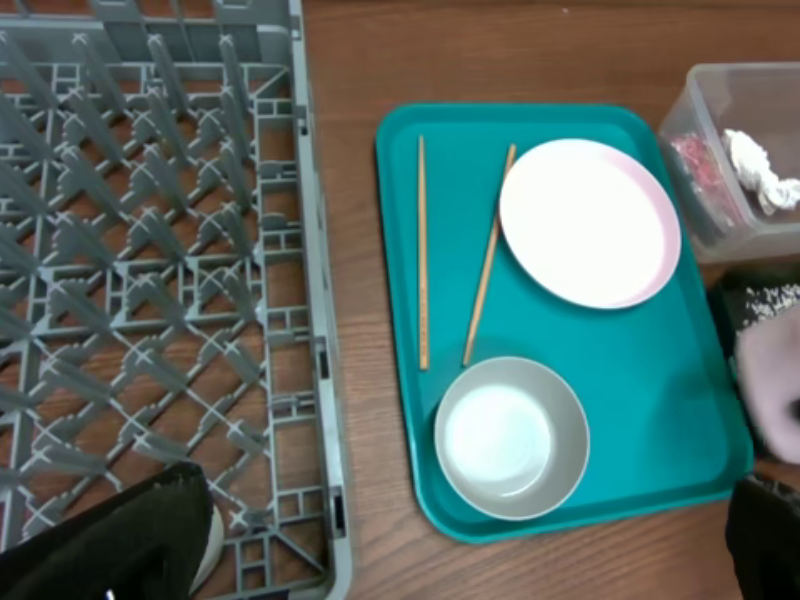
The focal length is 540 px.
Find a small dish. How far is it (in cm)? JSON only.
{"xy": [587, 209], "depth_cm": 54.8}
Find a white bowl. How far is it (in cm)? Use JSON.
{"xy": [512, 424], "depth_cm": 45.1}
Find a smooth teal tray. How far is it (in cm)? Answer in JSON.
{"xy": [634, 355], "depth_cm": 50.5}
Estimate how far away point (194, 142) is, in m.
0.477
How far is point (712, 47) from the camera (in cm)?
69.0
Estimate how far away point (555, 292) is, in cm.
49.3
